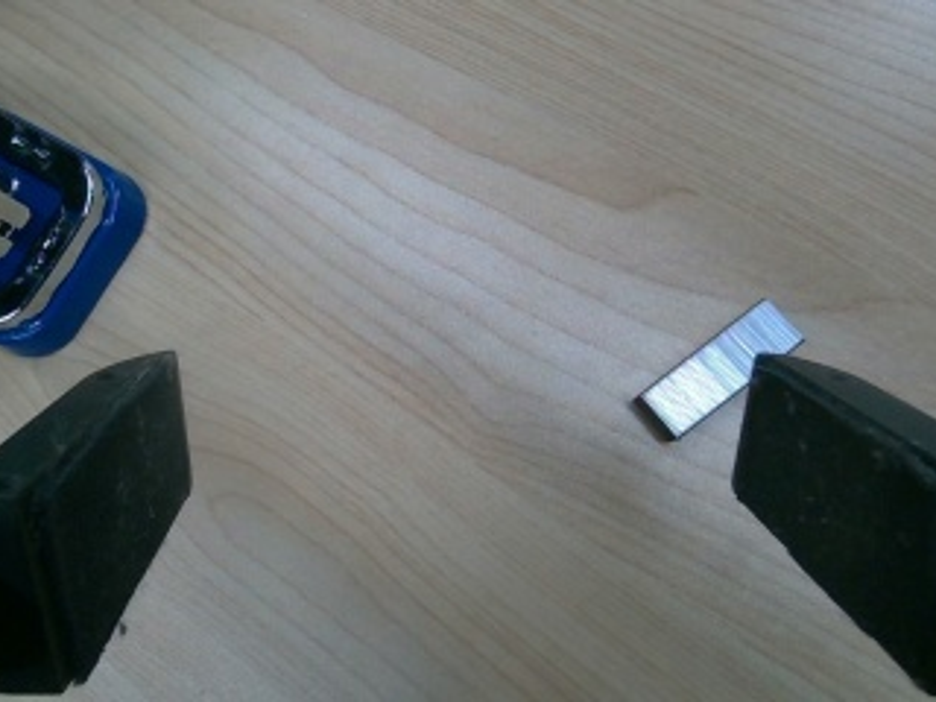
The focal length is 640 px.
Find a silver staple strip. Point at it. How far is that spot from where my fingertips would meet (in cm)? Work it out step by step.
Where the fingertips would meet: at (461, 387), depth ≈ 11.2 cm
Silver staple strip: at (706, 378), depth ≈ 13.9 cm
Forward = object depth − fingertip depth = 13.9 − 11.2 = 2.7 cm
Right of the fingertips ≈ 5.6 cm
Down from the fingertips ≈ 0.0 cm
Distance = √(forward² + right² + down²) = √(2.7² + 5.6² + 0.0²) = 6.2 cm
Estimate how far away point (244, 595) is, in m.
0.15
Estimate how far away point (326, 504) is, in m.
0.15
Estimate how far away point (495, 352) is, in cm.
15.5
